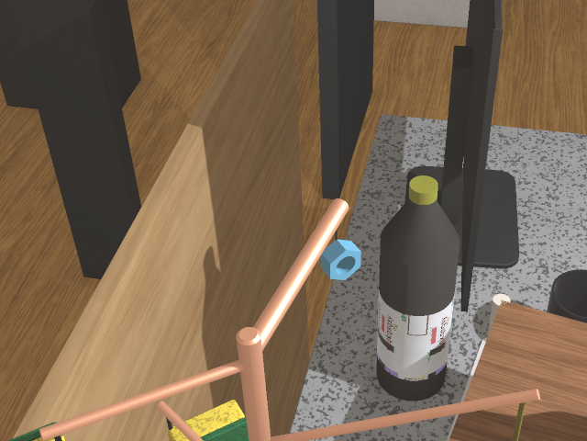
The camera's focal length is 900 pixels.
Which is the more faraway one, the monitor at <473, 152> or the spot at <300, 16>?
=> the spot at <300, 16>
For the nut at <340, 259> and the bottle at <416, 295>, which is farther from the camera?
=> the bottle
What's the depth of the spot at <494, 38> in this frame?
=> 0.836 meters
farther from camera: the spot at <46, 420> than the spot at <25, 26>? Answer yes or no.
=> no
Which one is more distant from the lens: the spot at <107, 254> or the spot at <372, 310>?
=> the spot at <107, 254>
Are the camera and the spot at <404, 168> separated by more than 3.5 meters? Answer yes or no.
=> no
